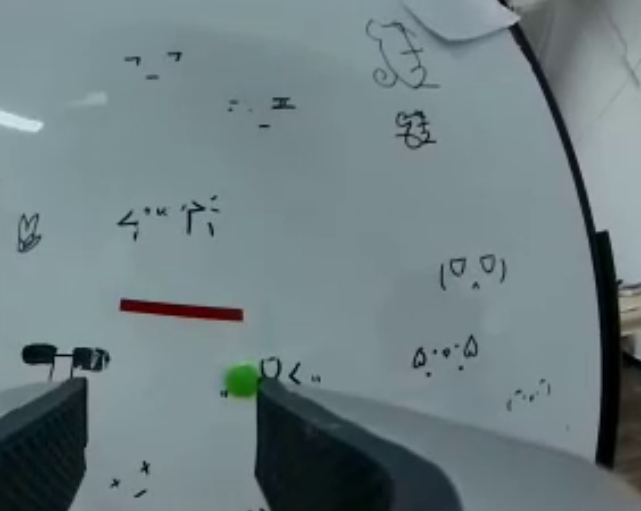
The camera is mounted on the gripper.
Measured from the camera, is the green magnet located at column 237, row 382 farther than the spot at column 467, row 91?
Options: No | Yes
No
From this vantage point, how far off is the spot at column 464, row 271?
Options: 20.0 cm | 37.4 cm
37.4 cm
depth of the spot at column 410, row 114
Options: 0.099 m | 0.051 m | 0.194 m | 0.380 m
0.380 m
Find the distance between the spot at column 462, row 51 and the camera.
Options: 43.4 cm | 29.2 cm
43.4 cm
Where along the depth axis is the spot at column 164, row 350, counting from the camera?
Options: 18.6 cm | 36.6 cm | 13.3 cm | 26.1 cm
26.1 cm
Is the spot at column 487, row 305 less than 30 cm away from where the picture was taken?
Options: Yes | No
No
